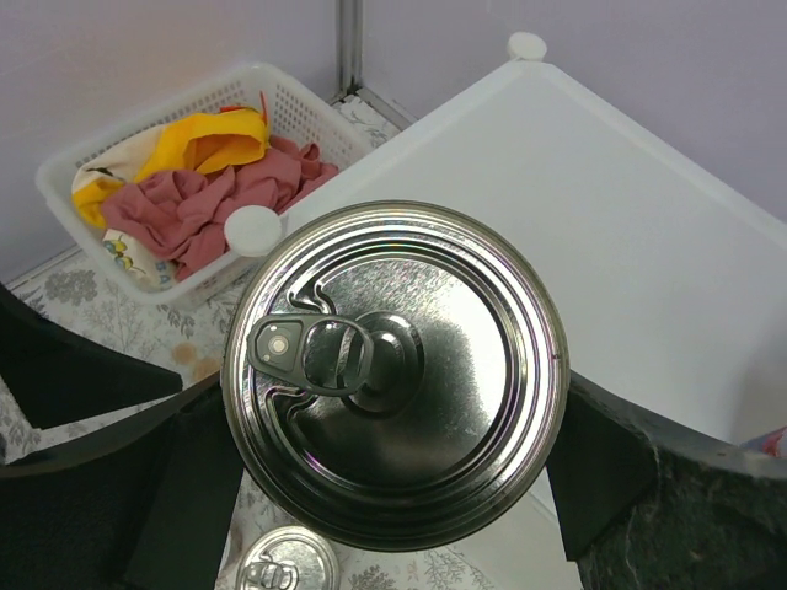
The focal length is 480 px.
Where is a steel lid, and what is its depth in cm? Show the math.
Pixel: (395, 375)
Endpoints: (330, 536), (459, 215)
Apparent span = √((459 − 330)² + (536 − 215)²) = 346 px
Actual span ≈ 8.4 cm
Distance = focal length × actual span ÷ apparent span = 480 × 8.4 ÷ 346 = 11.7 cm
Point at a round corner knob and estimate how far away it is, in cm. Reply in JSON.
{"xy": [525, 46], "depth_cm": 42.5}
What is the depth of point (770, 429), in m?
0.296
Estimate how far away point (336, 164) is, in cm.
67.9
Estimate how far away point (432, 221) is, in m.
0.123
